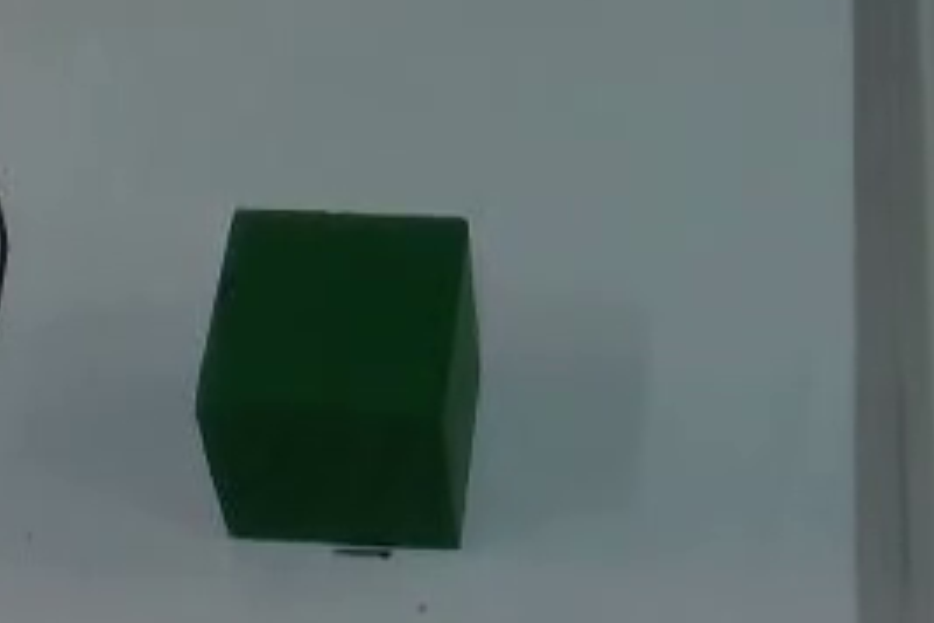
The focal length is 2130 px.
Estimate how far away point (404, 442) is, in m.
0.402
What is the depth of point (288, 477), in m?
0.414
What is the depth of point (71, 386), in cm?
46.4
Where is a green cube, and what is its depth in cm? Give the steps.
Location: (337, 372)
Edges: (331, 545), (344, 216)
Span in pixels = √((344 - 331)² + (545 - 216)²) = 329 px
Actual span ≈ 6.7 cm
Depth = focal length × actual span / span in pixels = 2130 × 6.7 / 329 = 43.4 cm
